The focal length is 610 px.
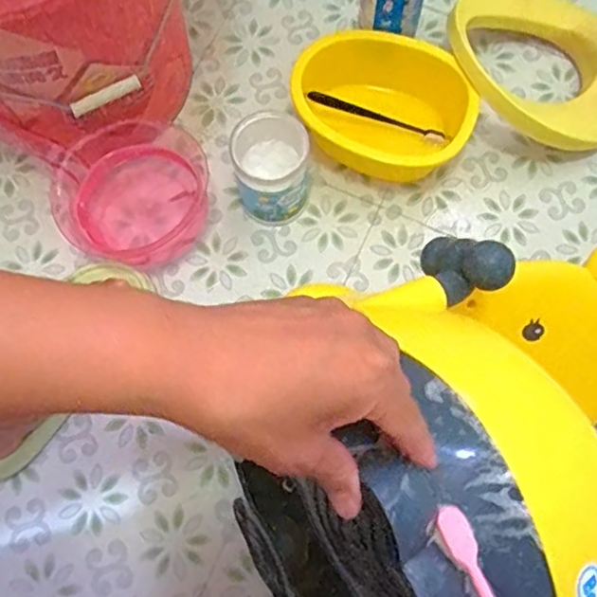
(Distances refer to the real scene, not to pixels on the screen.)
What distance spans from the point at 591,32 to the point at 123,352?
779mm

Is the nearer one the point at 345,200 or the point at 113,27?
the point at 113,27

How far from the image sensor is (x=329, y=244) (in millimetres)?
742

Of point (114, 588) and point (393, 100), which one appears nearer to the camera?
point (114, 588)

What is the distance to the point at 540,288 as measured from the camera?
581mm

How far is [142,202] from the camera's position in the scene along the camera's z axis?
736 millimetres

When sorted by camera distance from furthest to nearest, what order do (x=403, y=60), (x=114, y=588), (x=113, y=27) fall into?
(x=403, y=60) → (x=114, y=588) → (x=113, y=27)

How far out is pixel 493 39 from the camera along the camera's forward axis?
0.823 metres

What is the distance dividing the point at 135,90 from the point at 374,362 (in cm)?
54.3

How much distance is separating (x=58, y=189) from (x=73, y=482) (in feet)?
1.084

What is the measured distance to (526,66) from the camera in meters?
0.824

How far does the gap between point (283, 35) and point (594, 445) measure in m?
0.661

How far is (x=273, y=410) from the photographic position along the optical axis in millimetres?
231

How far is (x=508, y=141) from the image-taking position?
779mm

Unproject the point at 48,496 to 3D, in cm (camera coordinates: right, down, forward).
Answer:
(-27.5, 21.8, 66.8)

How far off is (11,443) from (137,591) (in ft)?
0.686

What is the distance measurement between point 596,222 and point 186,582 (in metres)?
0.637

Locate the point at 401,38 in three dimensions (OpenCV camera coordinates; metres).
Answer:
(0.120, -0.304, 0.708)

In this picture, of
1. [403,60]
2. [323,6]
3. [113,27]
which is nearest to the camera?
[113,27]

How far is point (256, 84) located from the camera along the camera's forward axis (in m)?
0.801

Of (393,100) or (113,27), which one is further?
(393,100)

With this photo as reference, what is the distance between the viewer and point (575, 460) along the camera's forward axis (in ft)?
1.276

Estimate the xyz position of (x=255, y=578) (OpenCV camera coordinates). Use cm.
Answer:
(-4.5, 29.4, 63.6)
